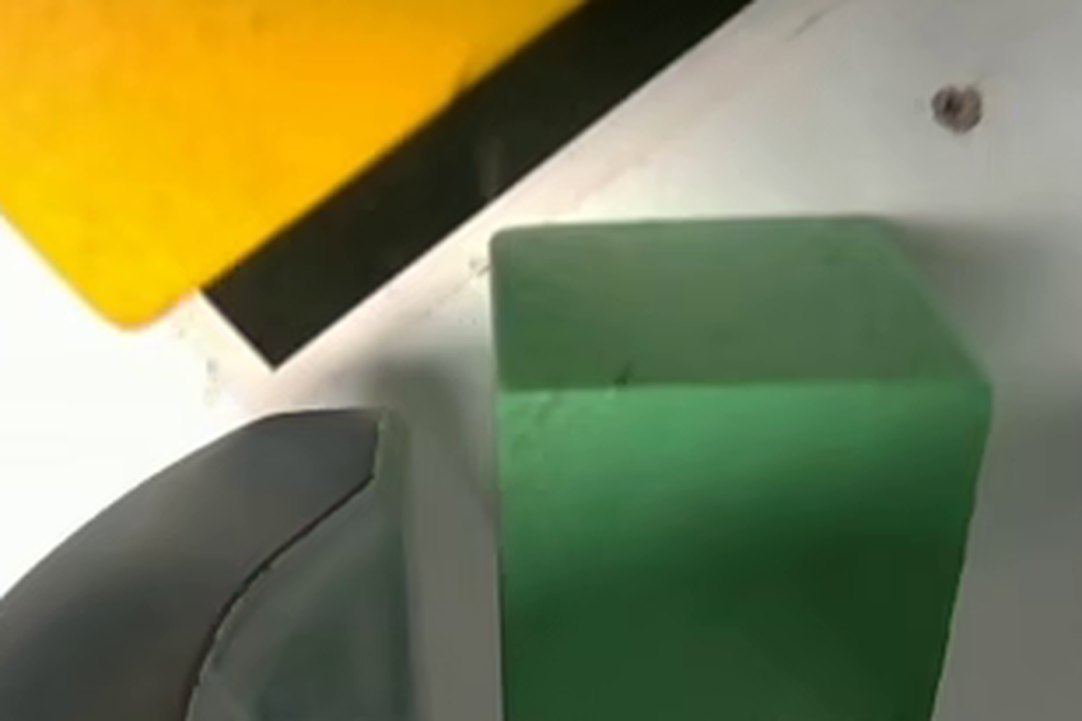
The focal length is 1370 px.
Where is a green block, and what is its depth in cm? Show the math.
Pixel: (740, 404)
Edge pixels: (502, 495), (975, 484)
Size in pixels = √((975 − 502)² + (495 − 484)²) = 473 px
Actual size ≈ 3.8 cm
Depth = focal length × actual size ÷ size in pixels = 1370 × 3.8 ÷ 473 = 11.0 cm
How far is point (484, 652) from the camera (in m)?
0.17
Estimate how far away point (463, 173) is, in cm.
14.1
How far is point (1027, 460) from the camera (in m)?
0.16
